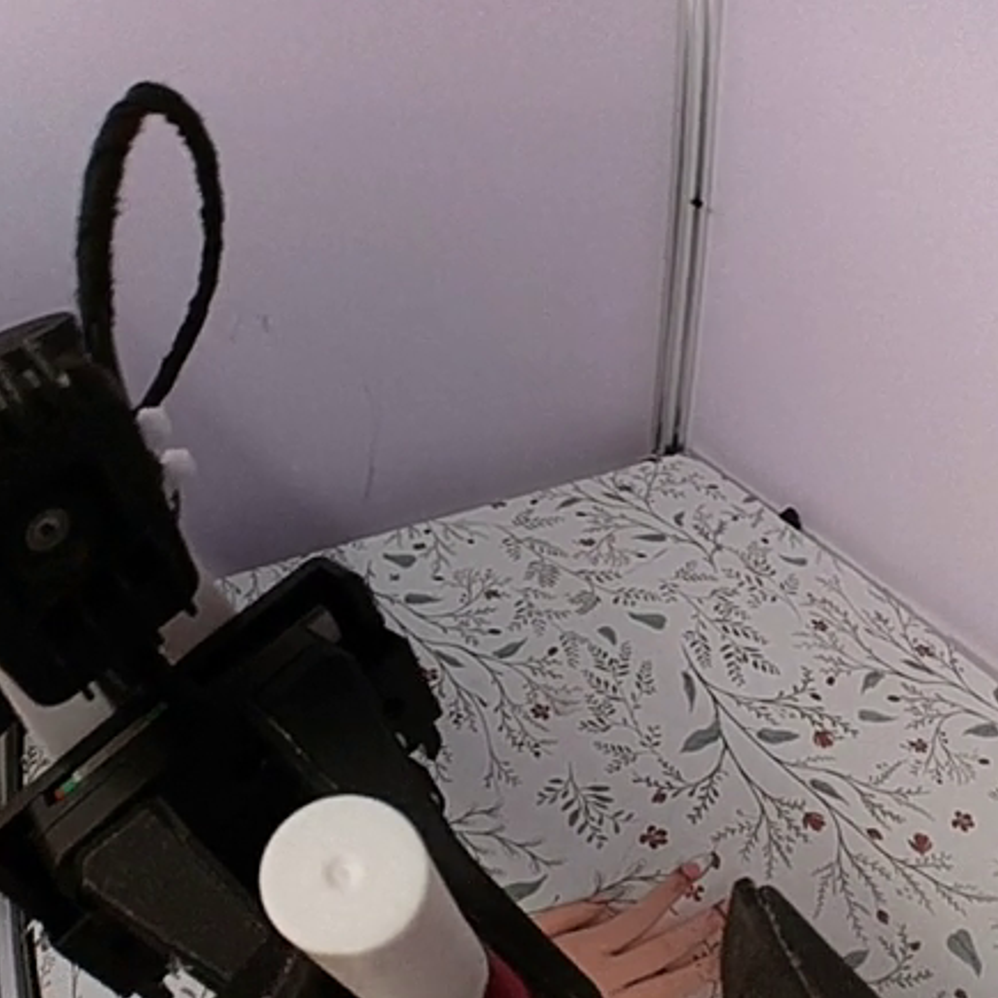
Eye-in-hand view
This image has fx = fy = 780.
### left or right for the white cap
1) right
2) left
2

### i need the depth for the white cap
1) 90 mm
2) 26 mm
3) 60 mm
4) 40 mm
3

